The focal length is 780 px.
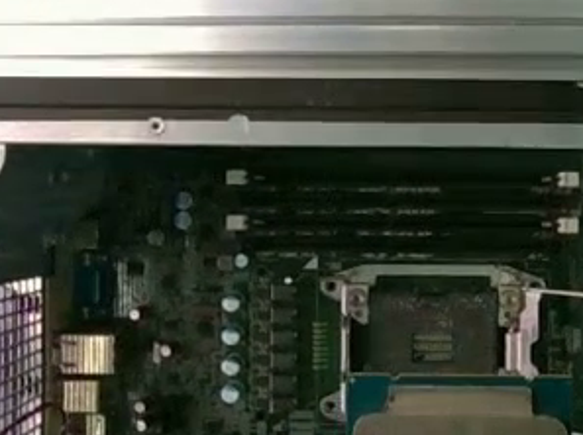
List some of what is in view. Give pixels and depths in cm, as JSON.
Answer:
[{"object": "motherboard", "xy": [281, 290], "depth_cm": 35.9}]

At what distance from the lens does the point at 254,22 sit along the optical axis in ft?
1.276

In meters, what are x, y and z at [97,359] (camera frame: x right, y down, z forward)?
(-0.081, 0.060, 0.350)

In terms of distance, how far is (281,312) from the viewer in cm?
36.0

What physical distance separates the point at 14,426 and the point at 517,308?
0.690ft

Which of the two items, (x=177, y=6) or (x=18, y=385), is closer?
(x=18, y=385)

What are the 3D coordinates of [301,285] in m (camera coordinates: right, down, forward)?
(0.006, 0.031, 0.364)

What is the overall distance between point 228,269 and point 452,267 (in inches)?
4.04

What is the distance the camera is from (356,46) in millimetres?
381

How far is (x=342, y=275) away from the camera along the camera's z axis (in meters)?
0.360

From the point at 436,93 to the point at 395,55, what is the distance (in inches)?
7.00

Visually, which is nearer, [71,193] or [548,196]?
[71,193]

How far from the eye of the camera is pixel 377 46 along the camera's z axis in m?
0.380

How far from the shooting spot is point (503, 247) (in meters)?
0.348

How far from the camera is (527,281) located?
34.6 cm

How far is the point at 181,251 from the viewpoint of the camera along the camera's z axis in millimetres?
373

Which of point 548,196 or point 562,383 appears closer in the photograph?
point 562,383

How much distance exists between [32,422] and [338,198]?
15.7 cm
